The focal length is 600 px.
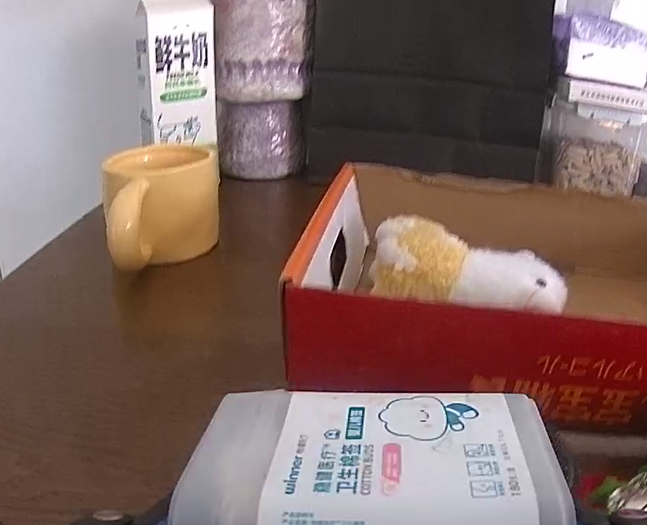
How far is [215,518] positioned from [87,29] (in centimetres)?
81.7

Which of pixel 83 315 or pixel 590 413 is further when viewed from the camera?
pixel 83 315

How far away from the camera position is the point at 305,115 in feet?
2.258

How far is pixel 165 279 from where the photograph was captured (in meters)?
0.440

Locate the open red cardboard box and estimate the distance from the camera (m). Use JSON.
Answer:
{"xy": [577, 358], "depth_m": 0.251}

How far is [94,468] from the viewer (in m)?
0.254

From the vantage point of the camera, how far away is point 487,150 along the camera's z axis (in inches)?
24.86

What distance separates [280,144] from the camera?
68.4cm

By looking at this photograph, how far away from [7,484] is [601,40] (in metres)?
0.632

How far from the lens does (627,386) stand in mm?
252

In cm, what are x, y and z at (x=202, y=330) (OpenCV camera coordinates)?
(-7.7, 4.2, 37.1)

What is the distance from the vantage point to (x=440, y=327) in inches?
10.08

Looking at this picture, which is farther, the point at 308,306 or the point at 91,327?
the point at 91,327

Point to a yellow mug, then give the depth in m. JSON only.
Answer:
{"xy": [162, 206], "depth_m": 0.444}

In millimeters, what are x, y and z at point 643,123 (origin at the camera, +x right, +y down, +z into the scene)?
(349, -164, 583)

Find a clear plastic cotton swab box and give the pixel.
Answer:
(378,509)

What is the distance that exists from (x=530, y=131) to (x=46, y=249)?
503 millimetres

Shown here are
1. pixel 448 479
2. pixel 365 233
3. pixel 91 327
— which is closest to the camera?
pixel 448 479

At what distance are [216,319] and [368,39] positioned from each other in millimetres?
379

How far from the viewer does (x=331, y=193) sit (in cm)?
38.9
